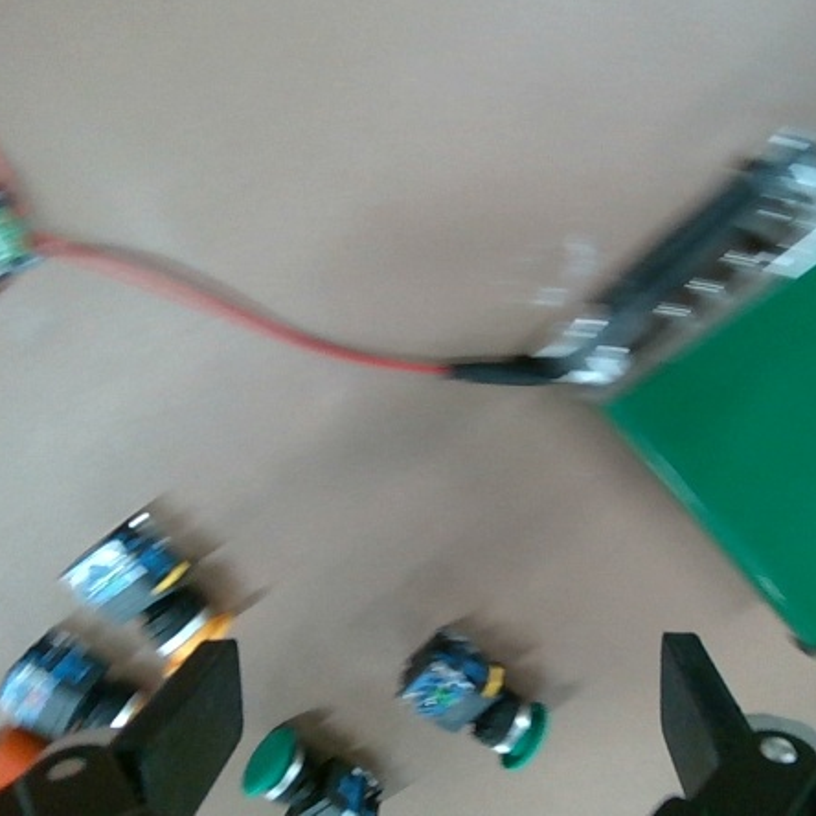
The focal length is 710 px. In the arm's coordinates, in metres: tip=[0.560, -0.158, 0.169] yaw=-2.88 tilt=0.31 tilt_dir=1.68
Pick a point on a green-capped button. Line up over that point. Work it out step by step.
Green-capped button: at (467, 699)
Spot straight below the gripper: (494, 373)
Error right in the picture ~ -0.018 m
Error up in the picture ~ -0.170 m
Picture right, in the arm's axes = (cos(yaw), sin(yaw)) = (cos(-2.88), sin(-2.88)) = (-0.966, -0.259)
Picture up, in the arm's axes = (-sin(yaw), cos(yaw)) = (0.259, -0.966)
Move = error right * picture right + error up * picture up = -0.018 * (-0.966, -0.259) + (-0.170) * (0.259, -0.966) = (-0.027, 0.169) m
Target = tip + move = (0.560, -0.158) + (-0.027, 0.169) = (0.533, 0.011) m
Length of the move = sqrt((-0.027)**2 + 0.169**2) = 0.171 m
Lined up before the move (within 0.02 m)? 0.171 >= 0.02, so no
